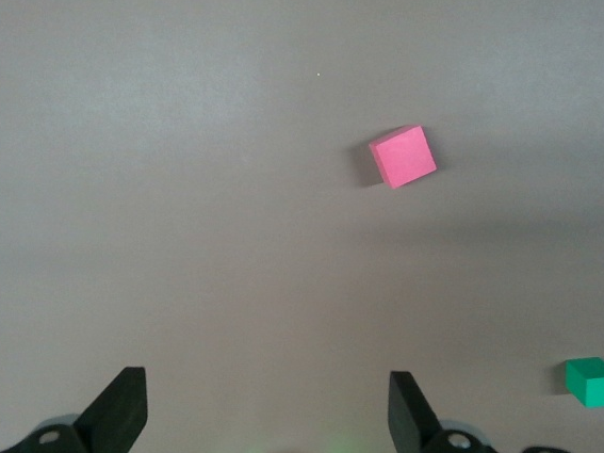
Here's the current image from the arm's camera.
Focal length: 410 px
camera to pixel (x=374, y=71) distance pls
approx. 550 millimeters

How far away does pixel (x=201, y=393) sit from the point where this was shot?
approx. 682 millimeters

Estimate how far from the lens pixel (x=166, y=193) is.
approx. 599 millimeters

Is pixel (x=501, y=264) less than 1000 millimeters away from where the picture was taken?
yep

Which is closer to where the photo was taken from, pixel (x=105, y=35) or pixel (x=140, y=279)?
pixel (x=105, y=35)

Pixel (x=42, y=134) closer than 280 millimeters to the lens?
nope

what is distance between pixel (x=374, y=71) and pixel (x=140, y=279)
approx. 458 millimeters

